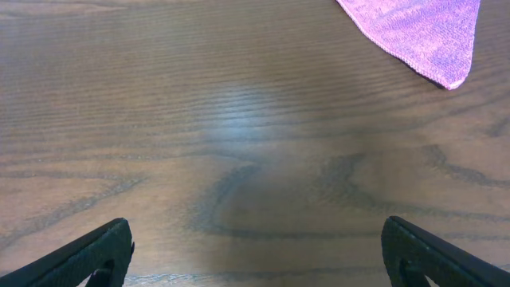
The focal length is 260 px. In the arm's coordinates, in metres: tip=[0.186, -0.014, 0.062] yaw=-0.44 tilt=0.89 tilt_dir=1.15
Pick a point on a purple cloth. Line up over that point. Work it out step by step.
Purple cloth: pixel (420, 29)
Spot straight below the gripper: (254, 250)
Offset right in the picture ~ 0.142 m
Offset up in the picture ~ 0.177 m
Picture right, in the arm's axes = (cos(yaw), sin(yaw)) = (cos(-0.44), sin(-0.44)) = (0.905, -0.426)
Picture up, in the arm's axes = (-sin(yaw), cos(yaw)) = (0.426, 0.905)
Move = offset right * picture right + offset up * picture up = 0.142 * (0.905, -0.426) + 0.177 * (0.426, 0.905) = (0.204, 0.100) m
New position = tip + move = (0.186, -0.014) + (0.204, 0.100) = (0.390, 0.086) m
Length of the move = sqrt(0.204**2 + 0.100**2) = 0.227 m
Lined up before the move (within 0.02 m)? 0.227 >= 0.02, so no
